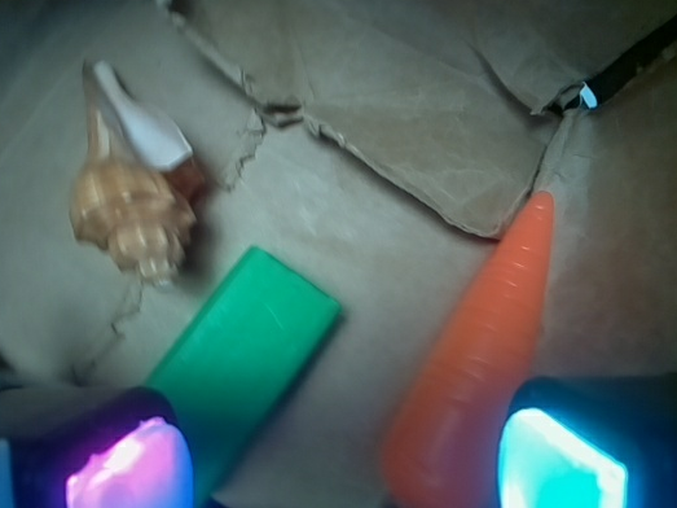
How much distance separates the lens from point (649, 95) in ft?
0.340

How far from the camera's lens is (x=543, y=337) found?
12.0 centimetres

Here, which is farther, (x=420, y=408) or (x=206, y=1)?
(x=206, y=1)

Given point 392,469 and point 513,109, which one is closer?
point 392,469

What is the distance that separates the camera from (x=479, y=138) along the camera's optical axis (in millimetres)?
142

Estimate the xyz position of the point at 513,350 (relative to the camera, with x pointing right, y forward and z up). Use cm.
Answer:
(4.6, 11.1, -2.5)

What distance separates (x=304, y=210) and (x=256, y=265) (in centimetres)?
2.9

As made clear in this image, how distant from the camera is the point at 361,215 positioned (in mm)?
133

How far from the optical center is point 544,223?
12.5cm

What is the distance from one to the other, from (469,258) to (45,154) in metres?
0.136

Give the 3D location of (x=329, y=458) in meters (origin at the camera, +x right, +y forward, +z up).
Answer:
(-0.002, 0.116, -0.057)

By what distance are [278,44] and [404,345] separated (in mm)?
105

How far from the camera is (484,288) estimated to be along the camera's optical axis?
0.118 meters

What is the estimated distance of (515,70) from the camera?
140 millimetres

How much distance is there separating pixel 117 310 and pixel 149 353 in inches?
0.62

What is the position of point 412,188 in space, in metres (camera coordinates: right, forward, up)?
(0.023, 0.131, 0.020)

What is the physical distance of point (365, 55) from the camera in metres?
0.147

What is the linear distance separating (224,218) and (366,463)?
8.2cm

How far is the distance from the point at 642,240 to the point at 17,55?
19.5 centimetres

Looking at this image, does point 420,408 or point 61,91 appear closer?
point 420,408

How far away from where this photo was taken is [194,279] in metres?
0.124
